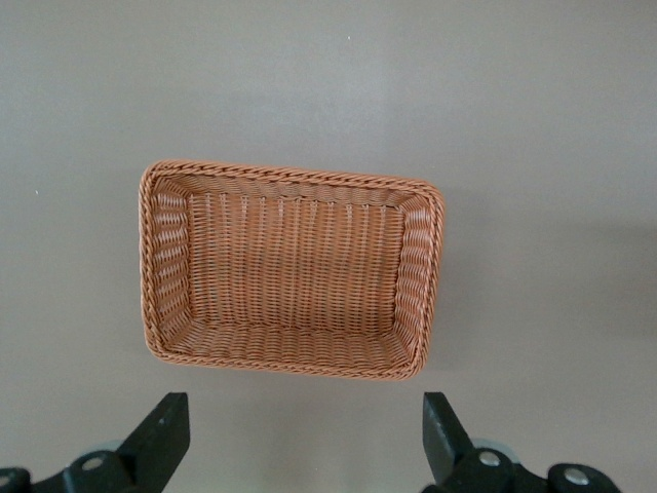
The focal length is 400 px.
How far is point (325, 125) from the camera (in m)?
0.484
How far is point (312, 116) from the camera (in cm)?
48.2
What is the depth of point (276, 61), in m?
0.469
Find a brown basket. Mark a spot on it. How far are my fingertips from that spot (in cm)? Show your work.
Where the fingertips would meet: at (306, 401), depth ≈ 16.4 cm
Brown basket: at (279, 269), depth ≈ 51.3 cm
Ahead = object depth − fingertip depth = 51.3 − 16.4 = 34.9 cm
Right of the fingertips ≈ -5.7 cm
Down from the fingertips ≈ -3.8 cm
Total distance = √(ahead² + right² + down²) = √(34.9² + (-5.7)² + (-3.8)²) = 35.6 cm
